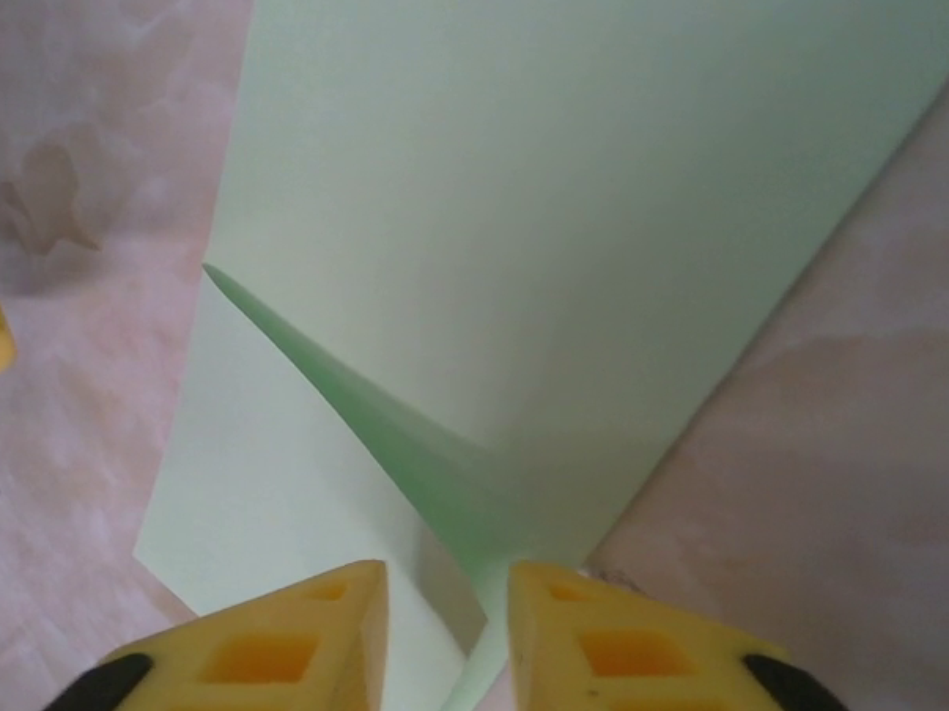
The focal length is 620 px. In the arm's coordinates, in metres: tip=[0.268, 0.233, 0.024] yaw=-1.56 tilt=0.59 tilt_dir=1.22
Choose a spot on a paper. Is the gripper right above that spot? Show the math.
Paper: at (524, 200)
Spot straight below the gripper: (498, 542)
Error right in the image ~ 0.004 m
Error up in the image ~ 0.057 m
Image right, in the arm's axes = (cos(yaw), sin(yaw)) = (cos(-1.56), sin(-1.56)) = (0.011, -1.000)
Image up, in the arm's axes = (-sin(yaw), cos(yaw)) = (1.000, 0.011)
Move = error right * image right + error up * image up = 0.004 * (0.011, -1.000) + 0.057 * (1.000, 0.011) = (0.057, -0.003) m
Target = tip + move = (0.268, 0.233) + (0.057, -0.003) = (0.325, 0.230) m
Distance to move = sqrt(0.057**2 + (-0.003)**2) = 0.057 m
Lined up (within 0.02 m)? 0.057 >= 0.02, so no
